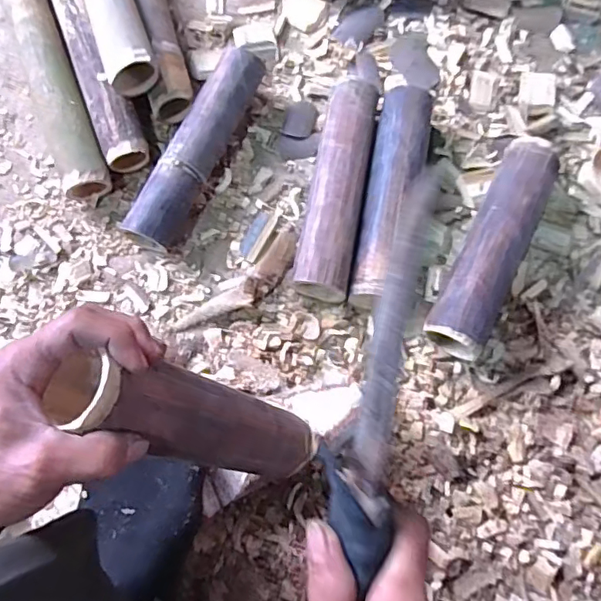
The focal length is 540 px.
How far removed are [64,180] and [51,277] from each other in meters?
0.112

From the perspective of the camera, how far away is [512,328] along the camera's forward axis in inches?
25.19

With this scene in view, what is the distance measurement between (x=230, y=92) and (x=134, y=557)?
48.2 centimetres

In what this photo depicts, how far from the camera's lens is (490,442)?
608 mm

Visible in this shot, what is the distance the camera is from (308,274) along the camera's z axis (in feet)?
1.878

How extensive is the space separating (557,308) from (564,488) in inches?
7.33

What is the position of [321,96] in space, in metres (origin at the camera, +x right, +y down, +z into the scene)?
(0.025, -0.266, 0.690)

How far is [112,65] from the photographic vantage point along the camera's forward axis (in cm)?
56.3

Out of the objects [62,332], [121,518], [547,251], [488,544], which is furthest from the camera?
[547,251]

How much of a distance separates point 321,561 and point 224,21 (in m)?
0.652

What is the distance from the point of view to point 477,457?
606 millimetres

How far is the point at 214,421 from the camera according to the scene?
0.382 m

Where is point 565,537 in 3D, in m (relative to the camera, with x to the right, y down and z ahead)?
(0.249, 0.225, 0.585)

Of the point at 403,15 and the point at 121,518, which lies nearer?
the point at 121,518

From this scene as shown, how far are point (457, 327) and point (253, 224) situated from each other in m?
0.248

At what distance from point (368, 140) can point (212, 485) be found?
412 mm

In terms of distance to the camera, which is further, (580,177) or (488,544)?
(580,177)

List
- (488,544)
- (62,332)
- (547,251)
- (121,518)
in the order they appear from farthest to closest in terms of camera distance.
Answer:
(547,251) > (488,544) > (121,518) > (62,332)

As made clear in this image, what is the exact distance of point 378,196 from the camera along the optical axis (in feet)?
1.990

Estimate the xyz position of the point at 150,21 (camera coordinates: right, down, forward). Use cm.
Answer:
(-18.4, -34.2, 61.3)

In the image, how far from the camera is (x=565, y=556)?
1.907 feet

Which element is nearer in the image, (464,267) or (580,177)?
(464,267)

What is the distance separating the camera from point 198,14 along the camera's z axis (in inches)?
27.39
